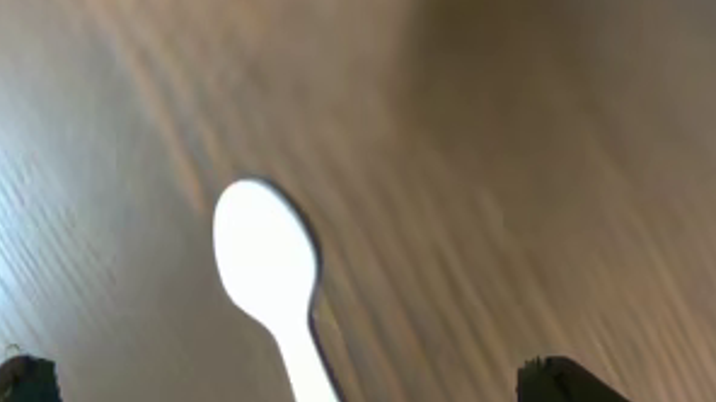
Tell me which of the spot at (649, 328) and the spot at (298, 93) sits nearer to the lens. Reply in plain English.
When the spot at (649, 328) and the spot at (298, 93) are compared by distance to the camera, the closer is the spot at (298, 93).
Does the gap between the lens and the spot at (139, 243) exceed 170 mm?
Yes.
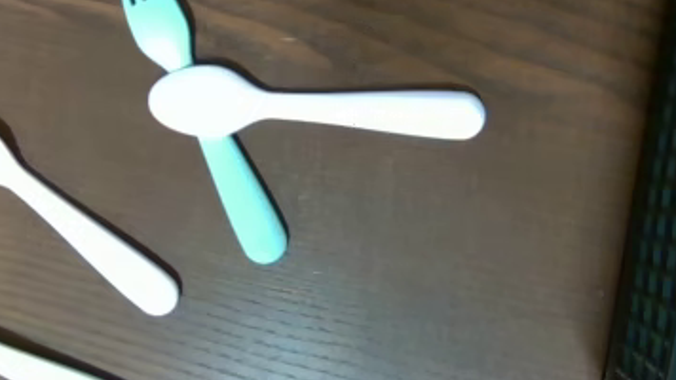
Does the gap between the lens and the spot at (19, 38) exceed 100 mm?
Yes.
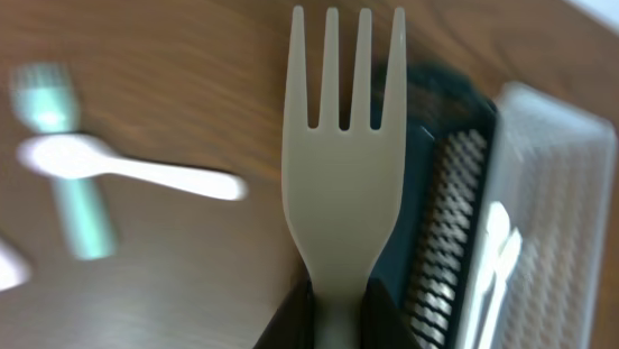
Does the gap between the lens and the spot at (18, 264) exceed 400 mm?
No.
